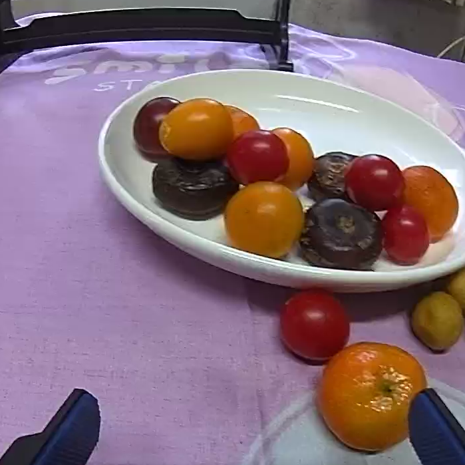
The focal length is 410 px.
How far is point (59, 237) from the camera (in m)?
0.207
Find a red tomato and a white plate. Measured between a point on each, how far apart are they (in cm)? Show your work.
Red tomato: pixel (316, 328), depth ≈ 16.1 cm
White plate: pixel (342, 118), depth ≈ 31.8 cm
Offset across the image ≈ 16.5 cm
Depth offset = 31.8 − 16.1 = 15.7 cm
Total distance = √(offset across the image² + depth offset²) = √(16.5² + 15.7²) = 22.8 cm
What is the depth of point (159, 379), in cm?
16.1
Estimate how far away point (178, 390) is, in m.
0.159
